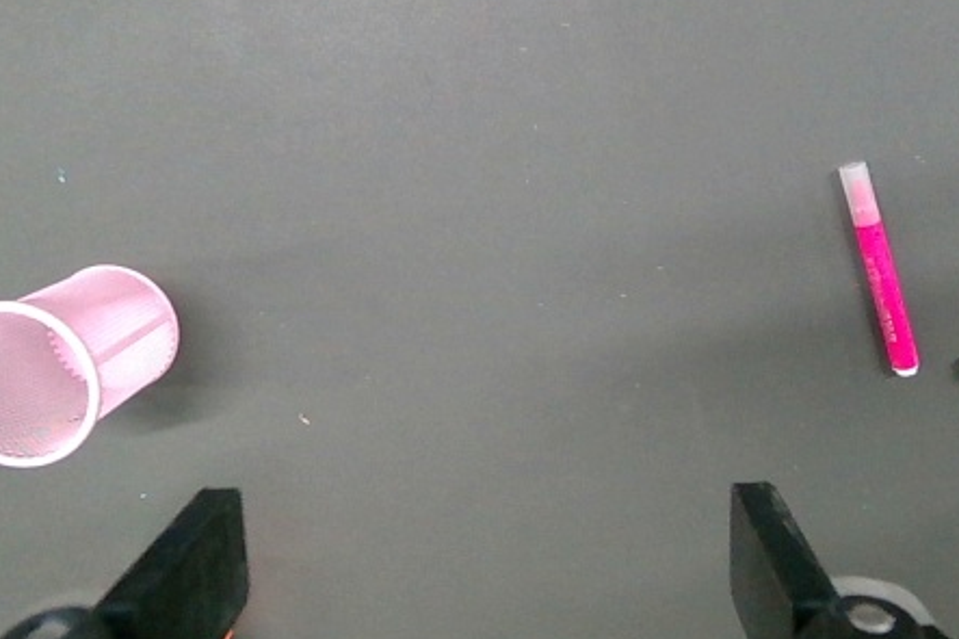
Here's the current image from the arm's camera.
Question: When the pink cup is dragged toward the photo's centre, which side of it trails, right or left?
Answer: Left

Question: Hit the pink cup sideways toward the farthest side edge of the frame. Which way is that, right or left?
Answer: Right

